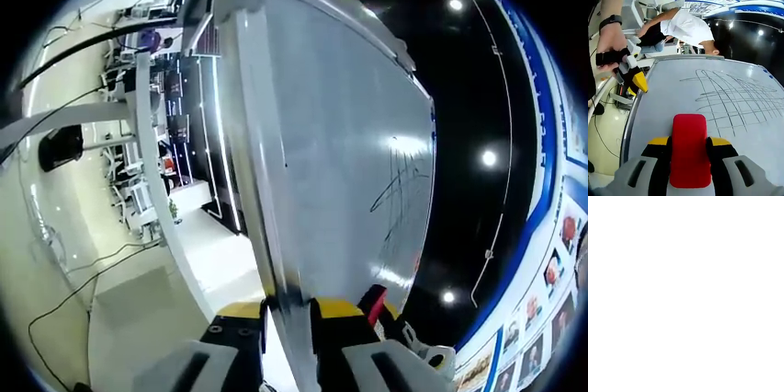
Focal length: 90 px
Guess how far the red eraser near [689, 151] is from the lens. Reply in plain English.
Approximately 94 millimeters.
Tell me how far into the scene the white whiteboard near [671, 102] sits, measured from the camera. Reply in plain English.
That's 175 millimeters.
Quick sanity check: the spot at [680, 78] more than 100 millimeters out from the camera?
Yes.
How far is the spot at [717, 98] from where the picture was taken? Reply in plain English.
179 millimeters.
